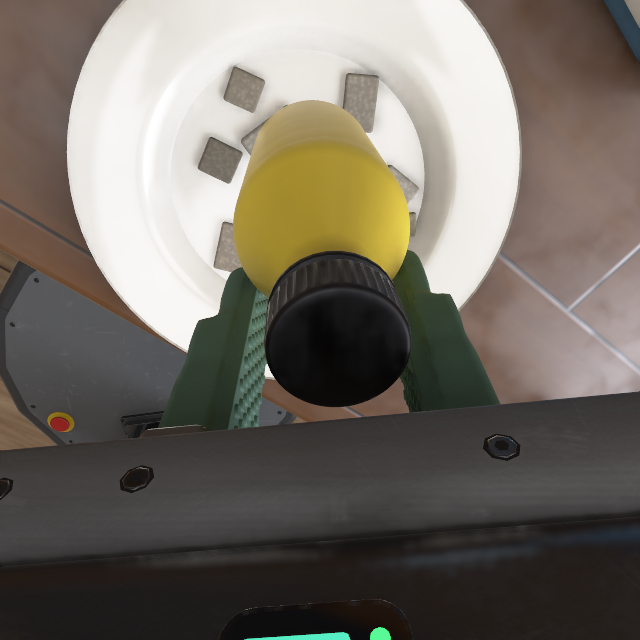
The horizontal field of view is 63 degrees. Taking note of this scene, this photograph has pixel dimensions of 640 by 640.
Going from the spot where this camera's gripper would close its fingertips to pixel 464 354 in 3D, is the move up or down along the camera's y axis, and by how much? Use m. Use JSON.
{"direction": "down", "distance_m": 0.018}

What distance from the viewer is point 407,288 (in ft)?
0.44

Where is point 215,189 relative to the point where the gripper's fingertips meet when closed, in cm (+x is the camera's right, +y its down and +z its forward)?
(-5.6, -5.7, 10.5)

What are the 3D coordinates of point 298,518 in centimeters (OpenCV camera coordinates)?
(-0.3, 2.4, 6.4)

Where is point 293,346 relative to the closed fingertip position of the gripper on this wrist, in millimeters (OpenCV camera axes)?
(-6, 15, -75)

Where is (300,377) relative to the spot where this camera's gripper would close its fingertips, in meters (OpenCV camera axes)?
(-0.005, 0.021, -0.072)

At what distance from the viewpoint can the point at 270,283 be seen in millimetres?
119

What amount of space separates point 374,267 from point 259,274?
0.04 meters

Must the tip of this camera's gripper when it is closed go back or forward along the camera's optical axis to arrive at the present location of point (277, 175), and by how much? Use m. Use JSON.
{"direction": "back", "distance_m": 0.040}

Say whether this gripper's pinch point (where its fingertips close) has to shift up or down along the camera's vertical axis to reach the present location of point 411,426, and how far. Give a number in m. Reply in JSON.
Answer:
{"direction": "down", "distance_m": 0.026}

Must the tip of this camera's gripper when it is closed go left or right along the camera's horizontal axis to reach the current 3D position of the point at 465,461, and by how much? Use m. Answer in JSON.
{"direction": "right", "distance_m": 0.017}

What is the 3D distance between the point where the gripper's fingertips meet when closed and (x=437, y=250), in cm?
13.3

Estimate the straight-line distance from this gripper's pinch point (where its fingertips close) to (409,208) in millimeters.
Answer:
134

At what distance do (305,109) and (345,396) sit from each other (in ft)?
0.39

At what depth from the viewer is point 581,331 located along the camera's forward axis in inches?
13.00

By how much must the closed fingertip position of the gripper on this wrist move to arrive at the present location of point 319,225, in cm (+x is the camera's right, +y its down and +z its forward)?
(-0.2, -1.0, -5.3)

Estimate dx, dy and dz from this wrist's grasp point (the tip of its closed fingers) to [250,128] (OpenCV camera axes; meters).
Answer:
(-0.036, -0.084, 0.091)

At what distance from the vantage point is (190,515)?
0.07 meters

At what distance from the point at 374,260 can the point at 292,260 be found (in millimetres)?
18

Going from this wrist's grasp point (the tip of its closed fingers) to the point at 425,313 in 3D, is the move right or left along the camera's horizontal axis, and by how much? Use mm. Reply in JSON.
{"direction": "right", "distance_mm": 23}
